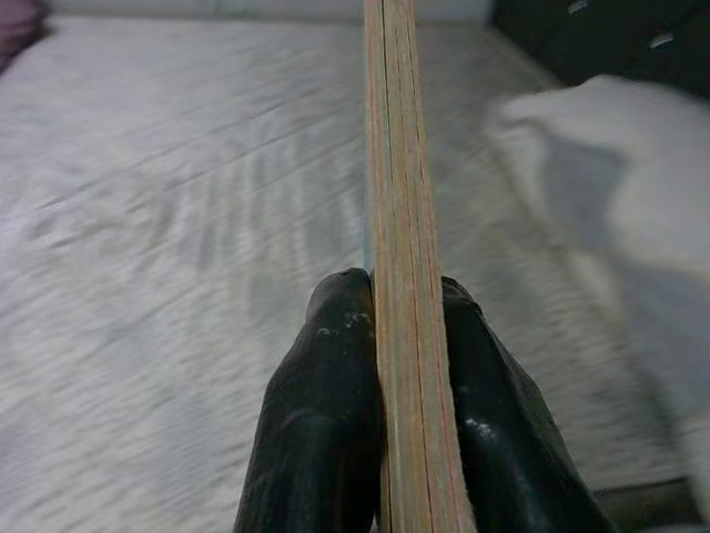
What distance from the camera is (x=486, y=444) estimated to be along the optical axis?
60mm

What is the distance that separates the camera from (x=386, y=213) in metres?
0.08

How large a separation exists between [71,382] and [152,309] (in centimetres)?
10.8

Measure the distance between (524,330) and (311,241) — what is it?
11.60 inches

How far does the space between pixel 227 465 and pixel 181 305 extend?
0.662 feet

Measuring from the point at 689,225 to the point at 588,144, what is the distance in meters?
0.18

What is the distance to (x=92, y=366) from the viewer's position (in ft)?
1.49

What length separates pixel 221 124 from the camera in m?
0.84

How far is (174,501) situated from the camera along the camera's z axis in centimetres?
37.0

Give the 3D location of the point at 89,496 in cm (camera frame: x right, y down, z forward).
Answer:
(-22.1, 18.9, 37.0)

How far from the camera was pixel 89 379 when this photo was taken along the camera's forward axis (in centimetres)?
44.5

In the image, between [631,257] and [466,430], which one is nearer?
[466,430]

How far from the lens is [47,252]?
1.876ft

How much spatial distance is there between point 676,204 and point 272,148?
23.54 inches

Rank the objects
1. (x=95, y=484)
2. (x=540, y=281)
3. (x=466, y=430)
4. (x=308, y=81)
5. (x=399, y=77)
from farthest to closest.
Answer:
(x=308, y=81)
(x=540, y=281)
(x=95, y=484)
(x=399, y=77)
(x=466, y=430)

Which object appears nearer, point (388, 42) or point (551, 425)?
point (551, 425)

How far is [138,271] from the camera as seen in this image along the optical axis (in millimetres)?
555

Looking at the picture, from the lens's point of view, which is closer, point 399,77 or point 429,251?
point 429,251

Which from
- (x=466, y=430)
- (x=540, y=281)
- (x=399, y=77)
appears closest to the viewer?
(x=466, y=430)

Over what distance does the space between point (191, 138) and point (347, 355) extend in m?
0.83

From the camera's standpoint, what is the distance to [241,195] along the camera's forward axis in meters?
0.68

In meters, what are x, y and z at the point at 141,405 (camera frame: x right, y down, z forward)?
(-0.207, 0.133, 0.429)

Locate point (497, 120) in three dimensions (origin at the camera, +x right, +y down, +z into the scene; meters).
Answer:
(0.235, -0.247, 0.766)
